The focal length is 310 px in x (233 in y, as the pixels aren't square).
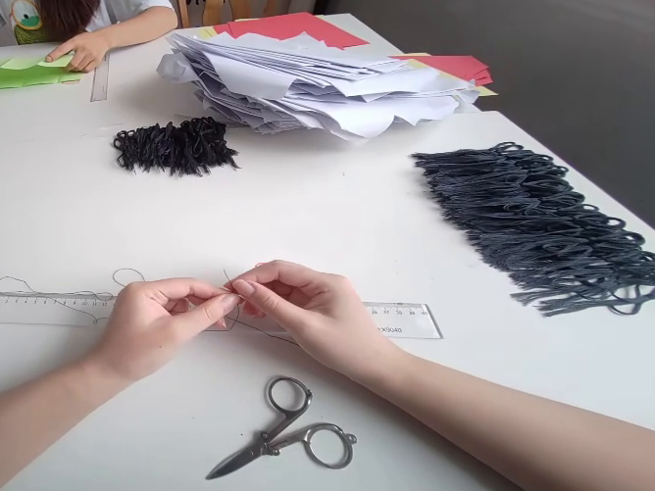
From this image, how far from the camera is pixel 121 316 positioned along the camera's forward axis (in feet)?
0.646

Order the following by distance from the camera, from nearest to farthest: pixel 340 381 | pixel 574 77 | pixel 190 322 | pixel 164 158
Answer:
pixel 190 322
pixel 340 381
pixel 164 158
pixel 574 77

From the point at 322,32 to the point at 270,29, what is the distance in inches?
4.69

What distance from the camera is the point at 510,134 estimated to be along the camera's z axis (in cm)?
53.8

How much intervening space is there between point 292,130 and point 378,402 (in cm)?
40.4

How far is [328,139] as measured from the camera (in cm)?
45.5

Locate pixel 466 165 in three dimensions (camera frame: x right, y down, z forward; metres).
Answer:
(0.144, -0.126, 0.456)

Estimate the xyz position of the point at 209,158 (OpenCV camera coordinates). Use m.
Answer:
(-0.136, -0.144, 0.365)

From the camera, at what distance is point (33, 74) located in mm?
442

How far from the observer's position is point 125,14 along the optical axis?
0.570 meters

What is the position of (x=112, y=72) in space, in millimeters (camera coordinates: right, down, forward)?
(-422, -494, 500)

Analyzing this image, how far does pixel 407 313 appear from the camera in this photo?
0.341 meters

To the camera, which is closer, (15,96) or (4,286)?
(4,286)

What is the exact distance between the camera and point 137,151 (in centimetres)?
35.1

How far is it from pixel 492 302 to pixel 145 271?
31.4 centimetres

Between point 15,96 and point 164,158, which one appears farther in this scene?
point 15,96

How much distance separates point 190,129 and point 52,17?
0.704 m

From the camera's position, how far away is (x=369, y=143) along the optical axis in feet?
1.535

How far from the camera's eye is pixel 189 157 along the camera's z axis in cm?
35.8

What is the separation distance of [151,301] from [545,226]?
0.393m

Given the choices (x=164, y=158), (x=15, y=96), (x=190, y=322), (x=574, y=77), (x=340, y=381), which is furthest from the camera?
(x=574, y=77)

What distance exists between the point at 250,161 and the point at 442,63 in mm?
498

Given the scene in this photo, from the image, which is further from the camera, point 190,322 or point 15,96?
point 15,96
